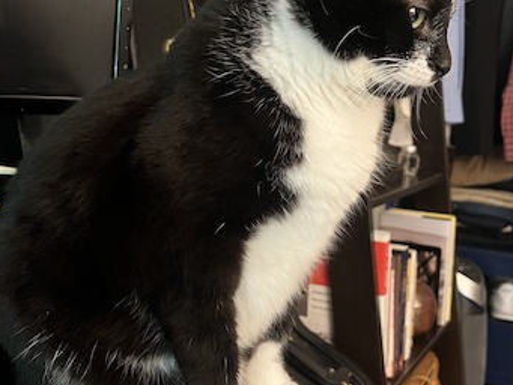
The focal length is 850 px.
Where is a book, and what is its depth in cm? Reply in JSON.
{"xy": [397, 309], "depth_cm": 154.3}
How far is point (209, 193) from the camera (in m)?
0.925
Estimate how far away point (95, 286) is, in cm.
94.9
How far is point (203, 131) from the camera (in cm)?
94.1
